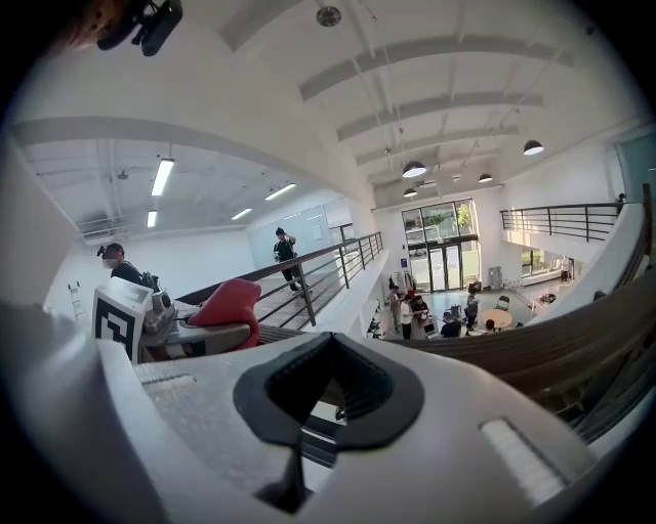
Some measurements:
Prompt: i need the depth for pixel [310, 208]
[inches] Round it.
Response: The depth is 197 inches.

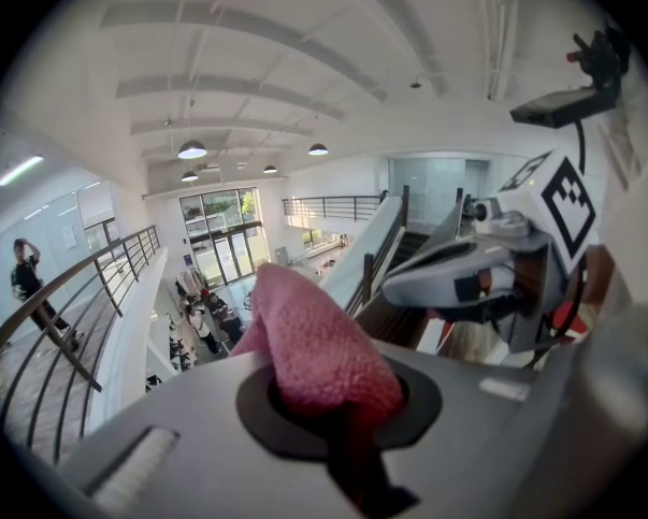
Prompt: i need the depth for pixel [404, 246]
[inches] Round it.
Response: The depth is 152 inches.

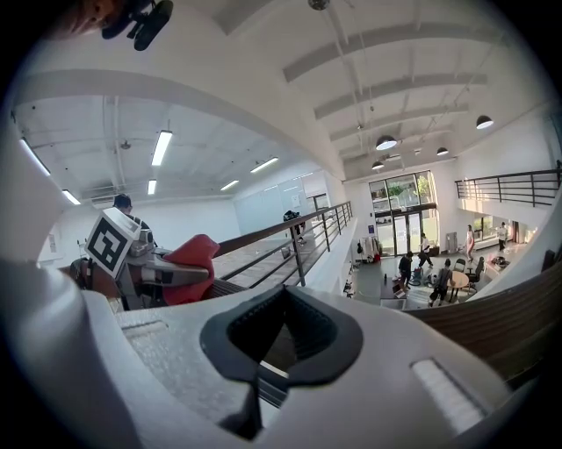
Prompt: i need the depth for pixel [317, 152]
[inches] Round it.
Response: The depth is 102 inches.

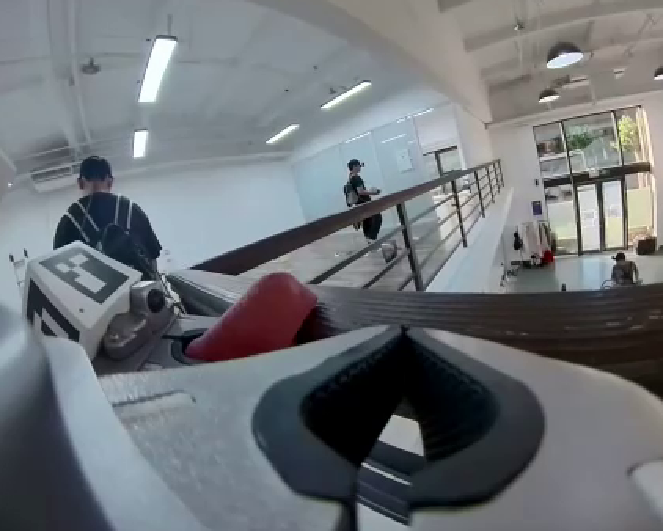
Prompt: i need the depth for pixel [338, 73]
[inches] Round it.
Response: The depth is 145 inches.

